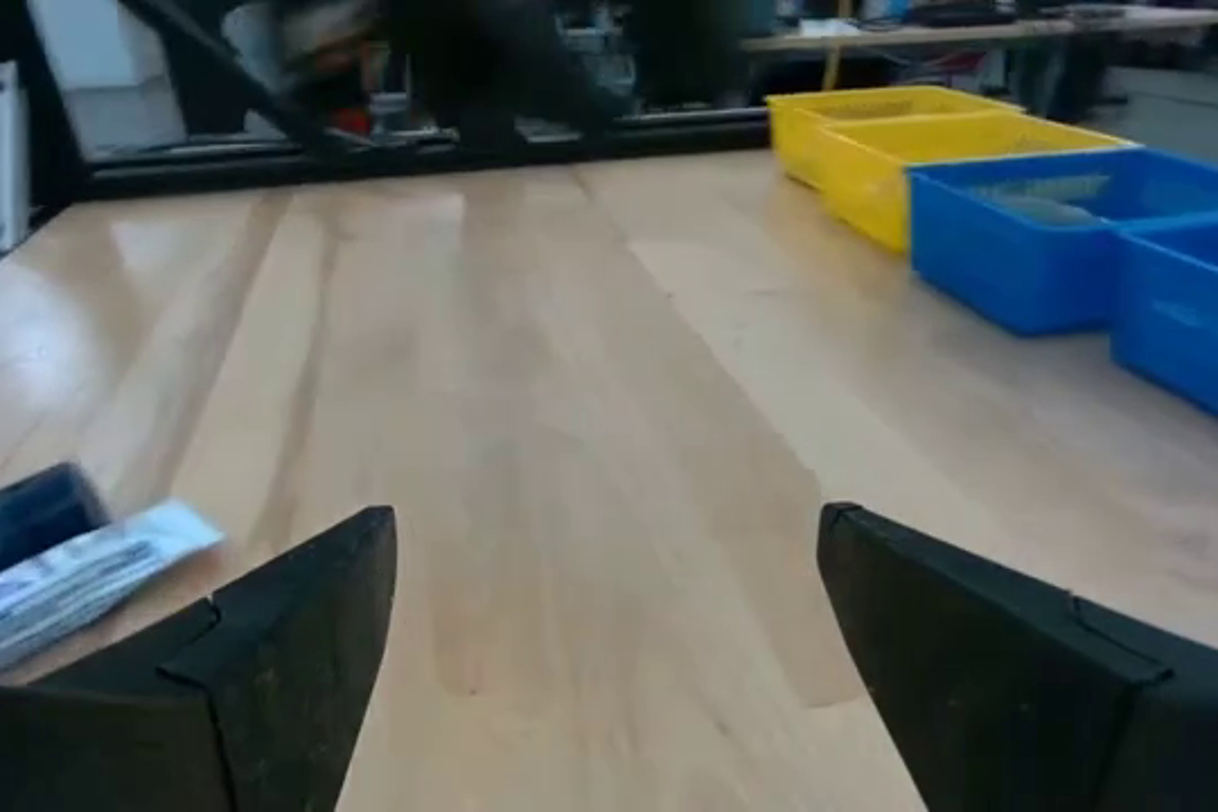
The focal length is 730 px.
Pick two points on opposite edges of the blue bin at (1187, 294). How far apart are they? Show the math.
Physical size ≈ 7.5 cm
Edge pixels: (1183, 222), (1183, 393)
Size in the image = 393 - 222 = 171 px
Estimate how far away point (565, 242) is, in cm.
48.8
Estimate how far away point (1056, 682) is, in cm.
6.3
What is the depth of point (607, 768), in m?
0.177
